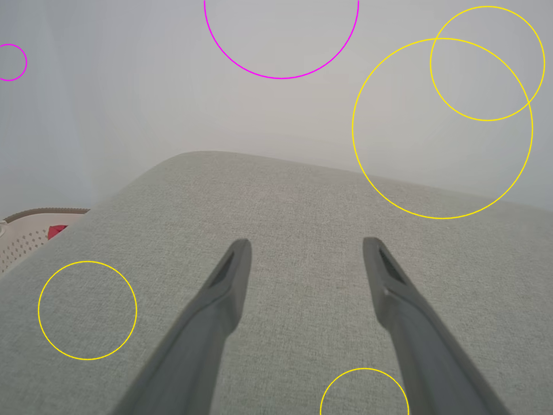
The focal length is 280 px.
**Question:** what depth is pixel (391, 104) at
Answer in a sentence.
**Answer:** From where the picture was taken, pixel (391, 104) is about 628 mm away.

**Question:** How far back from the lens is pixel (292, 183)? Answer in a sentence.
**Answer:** The estimated depth of pixel (292, 183) from the camera is 436 mm.

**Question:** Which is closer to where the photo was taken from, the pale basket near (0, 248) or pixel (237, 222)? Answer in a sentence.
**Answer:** Between the pale basket near (0, 248) and pixel (237, 222), the one that comes first in depth is pixel (237, 222).

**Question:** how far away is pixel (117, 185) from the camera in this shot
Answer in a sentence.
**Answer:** Pixel (117, 185) lies at roughly 899 mm from the camera.

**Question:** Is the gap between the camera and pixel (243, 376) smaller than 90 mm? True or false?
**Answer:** false

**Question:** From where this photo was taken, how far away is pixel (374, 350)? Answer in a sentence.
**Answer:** From the viewpoint of this photo, pixel (374, 350) is 212 mm away.

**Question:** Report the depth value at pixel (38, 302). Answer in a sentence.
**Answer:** Pixel (38, 302) appears at a camera distance of 251 mm.

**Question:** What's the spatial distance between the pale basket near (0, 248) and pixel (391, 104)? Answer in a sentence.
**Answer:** In the real scene, the pale basket near (0, 248) and pixel (391, 104) are separated by 941 mm, point to point.

